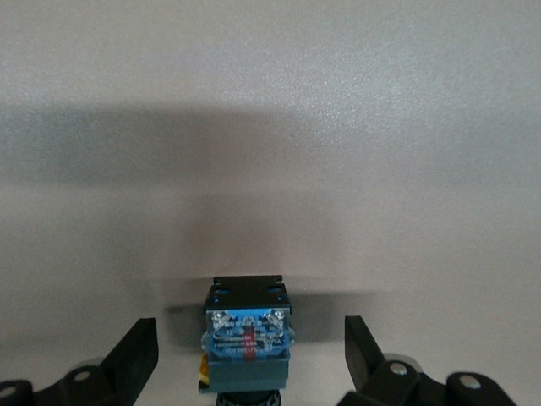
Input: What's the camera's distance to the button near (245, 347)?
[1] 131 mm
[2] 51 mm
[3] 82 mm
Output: [1]
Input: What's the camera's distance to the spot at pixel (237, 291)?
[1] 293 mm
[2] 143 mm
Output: [2]
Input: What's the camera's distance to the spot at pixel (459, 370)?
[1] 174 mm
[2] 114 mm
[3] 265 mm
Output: [1]
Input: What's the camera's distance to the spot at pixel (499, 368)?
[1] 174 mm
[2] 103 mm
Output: [1]
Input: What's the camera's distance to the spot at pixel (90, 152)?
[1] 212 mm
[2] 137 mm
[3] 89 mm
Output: [2]
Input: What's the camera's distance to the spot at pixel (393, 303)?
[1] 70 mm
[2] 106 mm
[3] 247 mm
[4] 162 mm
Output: [4]
